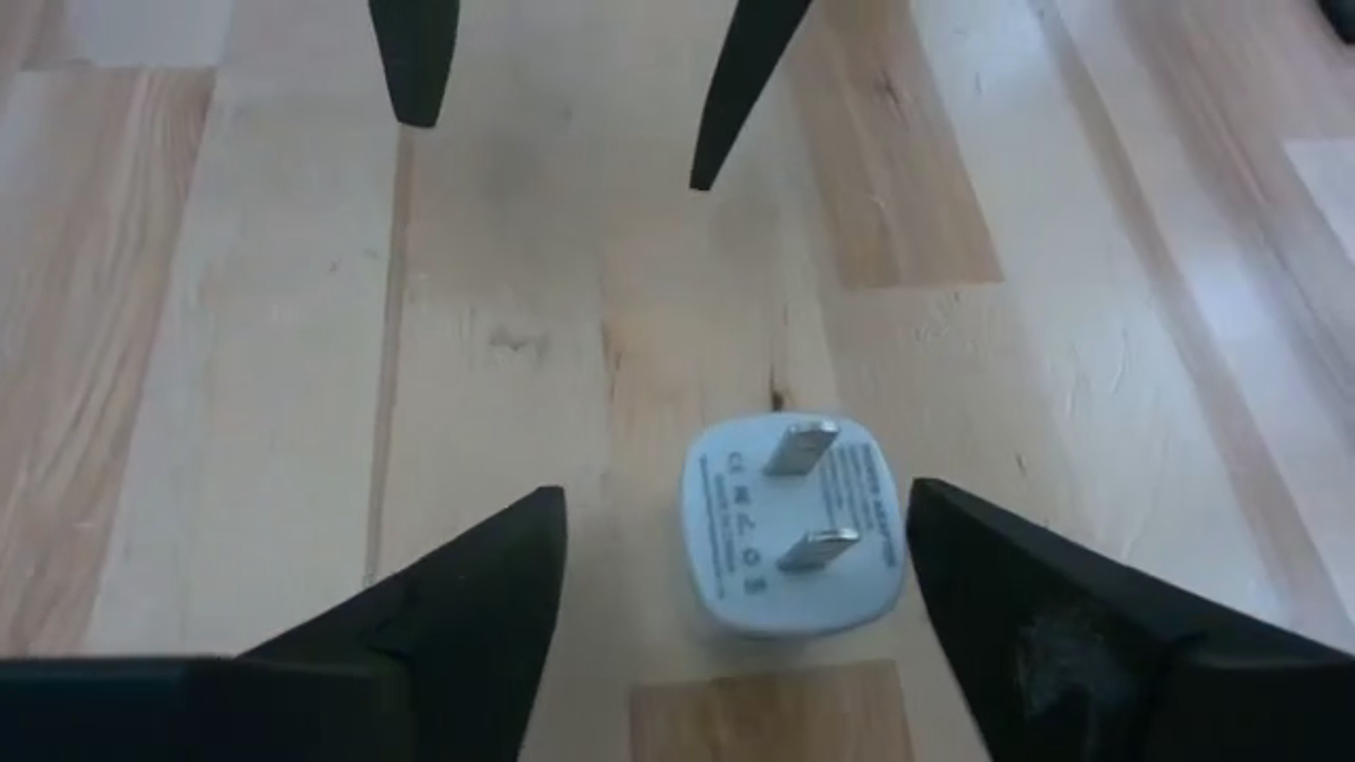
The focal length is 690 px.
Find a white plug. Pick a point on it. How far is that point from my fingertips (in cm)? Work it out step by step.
Where the fingertips would meet: pixel (746, 508), depth ≈ 11.0 cm
White plug: pixel (792, 519), depth ≈ 9.2 cm
Ahead = object depth - fingertip depth = 9.2 - 11.0 = -1.8 cm
Right of the fingertips ≈ 0.5 cm
Down from the fingertips ≈ -0.1 cm
Total distance = √(ahead² + right² + down²) = √((-1.8)² + 0.5² + (-0.1)²) = 1.9 cm
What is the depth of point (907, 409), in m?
0.138
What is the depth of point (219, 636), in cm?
11.3
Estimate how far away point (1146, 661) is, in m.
0.060
